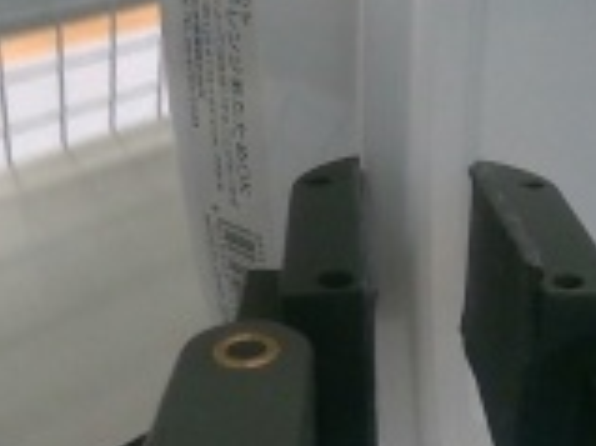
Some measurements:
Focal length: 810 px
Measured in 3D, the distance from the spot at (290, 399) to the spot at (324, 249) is 3 cm.
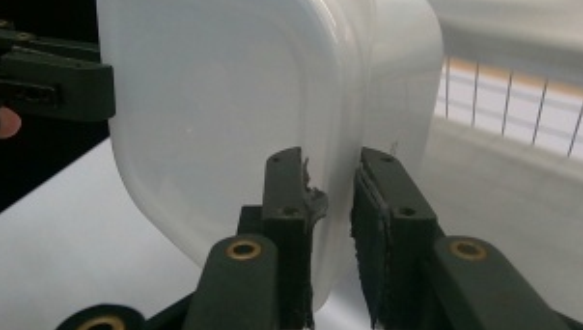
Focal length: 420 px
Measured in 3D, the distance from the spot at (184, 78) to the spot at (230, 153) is 3 cm.
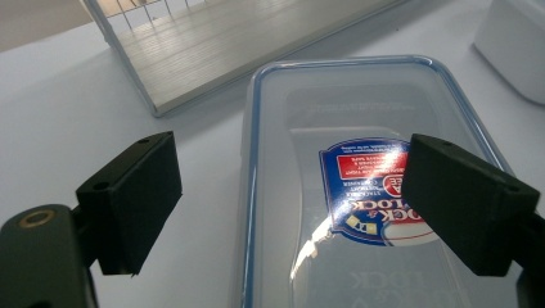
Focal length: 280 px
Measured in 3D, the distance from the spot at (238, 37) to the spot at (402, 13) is 20 cm.
